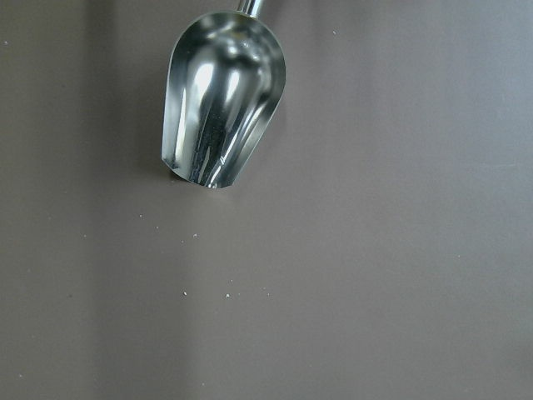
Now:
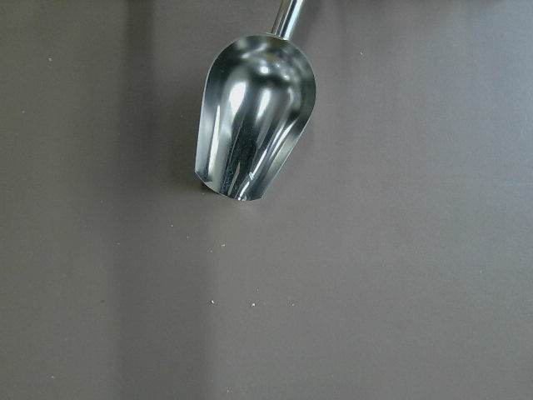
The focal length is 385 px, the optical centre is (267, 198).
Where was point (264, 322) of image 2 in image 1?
[239, 313]
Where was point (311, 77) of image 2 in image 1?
[280, 56]
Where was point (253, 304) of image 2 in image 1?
[227, 295]
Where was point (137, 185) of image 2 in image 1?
[103, 174]
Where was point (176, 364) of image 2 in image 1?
[149, 359]
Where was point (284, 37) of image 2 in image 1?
[251, 15]
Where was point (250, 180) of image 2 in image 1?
[220, 166]
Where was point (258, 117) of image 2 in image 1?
[227, 100]
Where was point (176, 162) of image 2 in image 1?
[144, 149]
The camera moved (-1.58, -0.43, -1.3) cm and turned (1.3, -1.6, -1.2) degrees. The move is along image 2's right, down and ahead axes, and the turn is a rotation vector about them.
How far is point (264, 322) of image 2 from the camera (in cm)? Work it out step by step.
Same point in image 1: (239, 313)
Lens distortion: small
Without the rotation = (239, 313) rotated by (-1.3, 1.6, 1.2) degrees = (247, 322)
Parallax in x = 247 - 264 = -17 px
Pixels from centre = 247 - 267 = -20 px
Depth = (focal length · move right - pixels from centre · move ahead) / parallax = (385 · (-1.58) - (-20) · (-1.3)) / (-17) = (-608.3 - 26) / (-17) = -634.3 / (-17) = 37.3 cm
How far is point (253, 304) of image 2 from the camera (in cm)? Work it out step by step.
Same point in image 1: (227, 295)
Lens distortion: small
Without the rotation = (227, 295) rotated by (-1.3, 1.6, 1.2) degrees = (236, 303)
Parallax in x = 236 - 253 = -17 px
Pixels from centre = 236 - 267 = -31 px
Depth = (focal length · move right - pixels from centre · move ahead) / parallax = (385 · (-1.58) - (-31) · (-1.3)) / (-17) = (-608.3 - 40.3) / (-17) = -648.6 / (-17) = 38.2 cm
